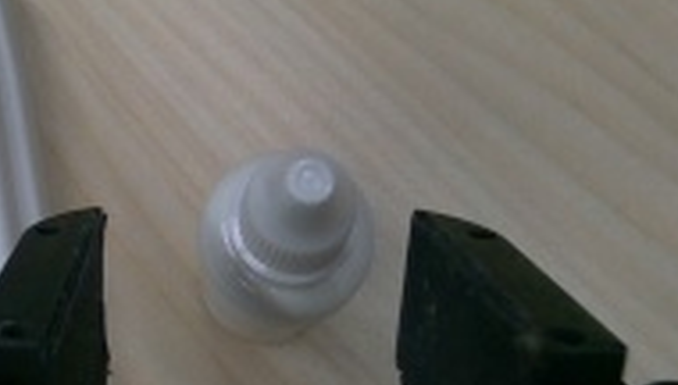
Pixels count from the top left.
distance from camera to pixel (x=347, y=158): 0.19 m.
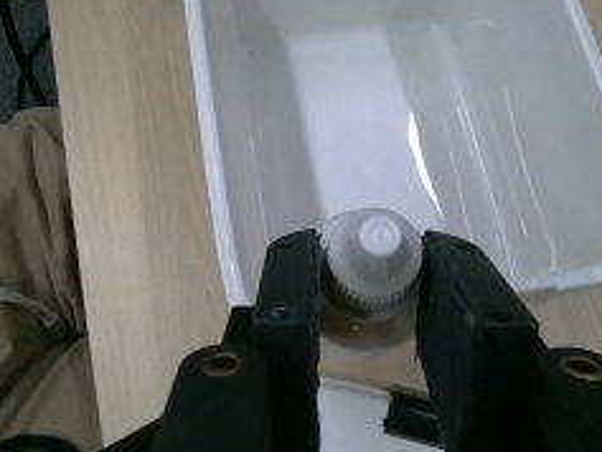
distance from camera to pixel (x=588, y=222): 0.26 m.
